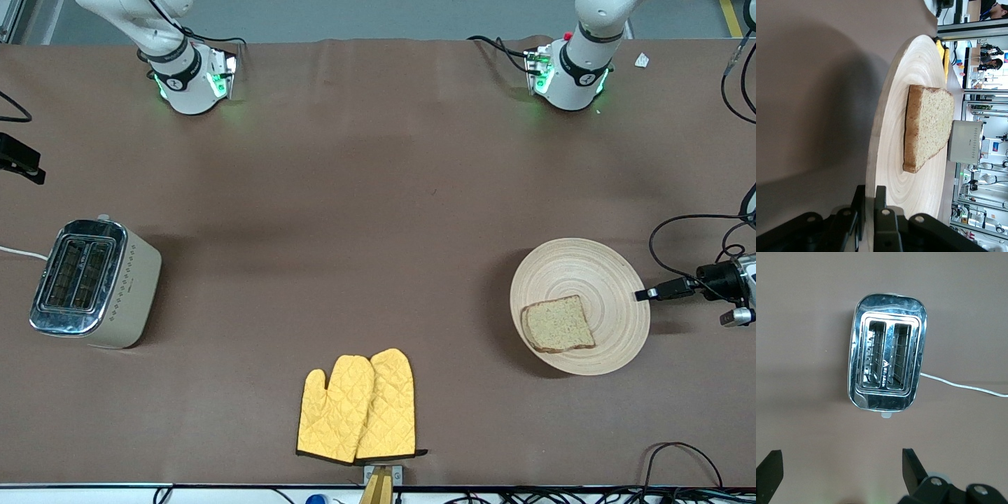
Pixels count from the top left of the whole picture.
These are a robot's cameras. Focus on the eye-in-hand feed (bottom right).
Measured along the approach axis, the fingertips are short of the chrome-topped cream toaster at column 886, row 351 by 27.0 cm.
In the camera picture, the vertical way to aim at the chrome-topped cream toaster at column 886, row 351 is up.
With respect to the fingers, the chrome-topped cream toaster at column 886, row 351 is located on the right.
